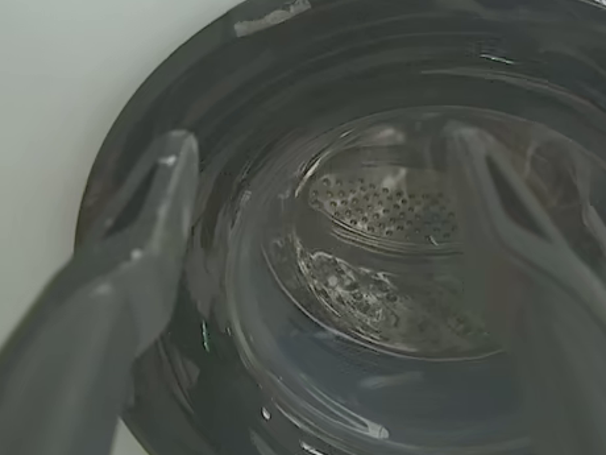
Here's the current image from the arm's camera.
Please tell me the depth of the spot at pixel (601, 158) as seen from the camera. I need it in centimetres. 38.9
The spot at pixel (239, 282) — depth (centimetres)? 50.6
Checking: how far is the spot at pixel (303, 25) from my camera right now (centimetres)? 34.8
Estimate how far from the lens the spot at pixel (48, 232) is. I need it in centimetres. 50.2
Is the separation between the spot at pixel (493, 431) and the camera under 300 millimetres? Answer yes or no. no
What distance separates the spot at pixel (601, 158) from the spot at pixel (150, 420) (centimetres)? 37.5
